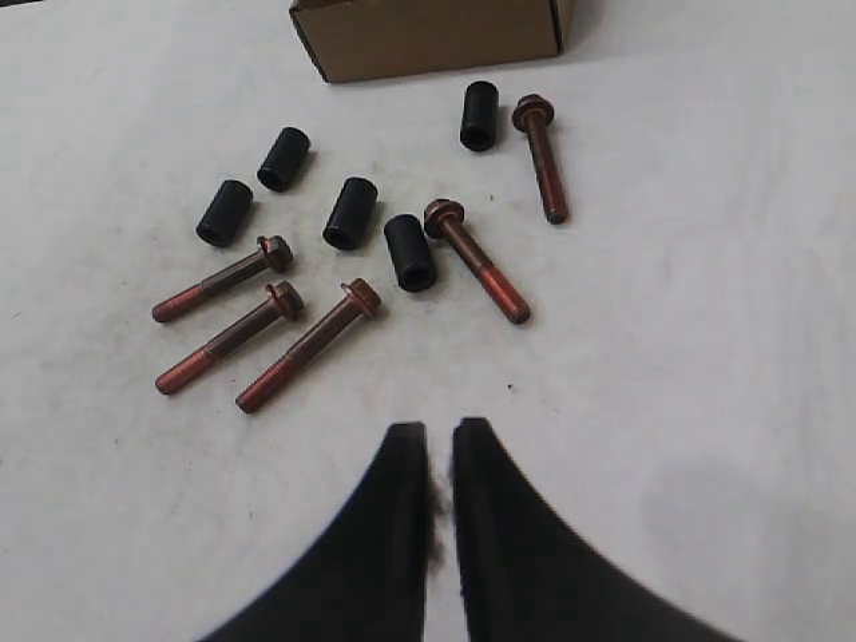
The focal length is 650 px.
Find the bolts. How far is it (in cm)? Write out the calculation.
Position in the image: (309, 347)
Opposite edges: (246, 412), (370, 287)
Size in pixels = sqrt((370 - 246)^2 + (412 - 287)^2) = 176 px
True size ≈ 6.8 cm
Distance from the camera = focal length * true size / size in pixels = 650 * 6.8 / 176 = 25.1 cm
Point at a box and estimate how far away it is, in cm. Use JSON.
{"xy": [428, 35], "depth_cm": 34.0}
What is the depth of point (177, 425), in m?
0.262
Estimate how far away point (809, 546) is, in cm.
17.7
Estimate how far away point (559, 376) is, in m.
0.228
